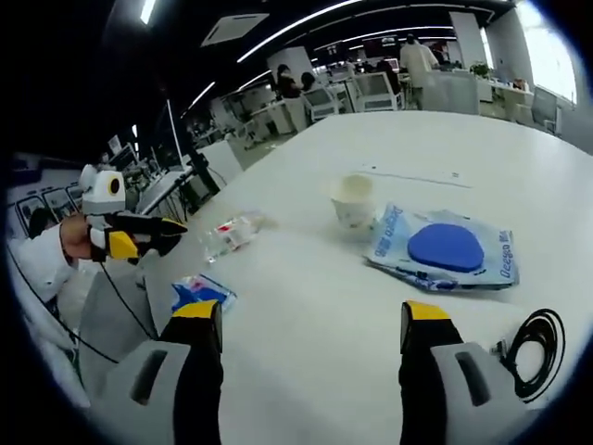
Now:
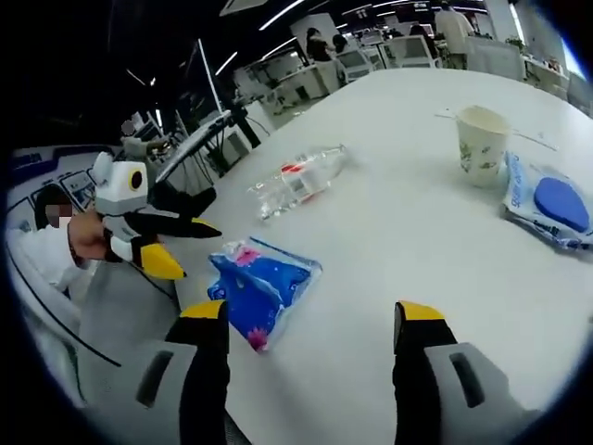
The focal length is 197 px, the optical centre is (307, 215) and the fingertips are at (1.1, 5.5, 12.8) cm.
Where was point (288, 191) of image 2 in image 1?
[223, 242]
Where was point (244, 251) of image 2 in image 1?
[195, 282]
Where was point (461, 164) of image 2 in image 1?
[340, 224]
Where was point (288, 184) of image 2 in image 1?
[222, 238]
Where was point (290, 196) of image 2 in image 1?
[225, 245]
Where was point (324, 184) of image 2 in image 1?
[247, 238]
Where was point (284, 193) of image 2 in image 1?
[220, 244]
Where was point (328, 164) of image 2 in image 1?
[248, 225]
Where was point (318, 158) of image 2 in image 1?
[240, 221]
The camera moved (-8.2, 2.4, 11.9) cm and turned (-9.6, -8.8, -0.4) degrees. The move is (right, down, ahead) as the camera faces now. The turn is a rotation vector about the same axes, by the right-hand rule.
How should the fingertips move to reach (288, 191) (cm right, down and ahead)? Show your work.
In image 1: (223, 242)
Lens distortion: too large to triangulate
Depth by eye ≈ 25.3 cm
Right of the camera = (x − centre x) × depth / focal length = (288 − 307) × 25.3 / 197 = -2.4 cm
Down from the camera = (y − centre y) × depth / focal length = (191 − 215) × 25.3 / 197 = -3.1 cm
Offset = (right, down, depth) − fingertips = (-2.4, -3.1, 25.3) − (1.1, 5.5, 12.8) = (-3.5, -8.6, 12.5) cm
Between the fingers? no
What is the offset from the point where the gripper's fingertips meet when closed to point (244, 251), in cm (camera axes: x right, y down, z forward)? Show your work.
In image 1: (195, 282)
Lens distortion: too large to triangulate
Depth by eye ≈ 25.8 cm
Right of the camera ≈ -8.7 cm
Down from the camera ≈ 4.9 cm
Offset = (right, down, depth) − fingertips = (-8.7, 4.9, 25.8) − (1.1, 5.5, 12.8) = (-9.8, -0.6, 13.0) cm
Between the fingers? no
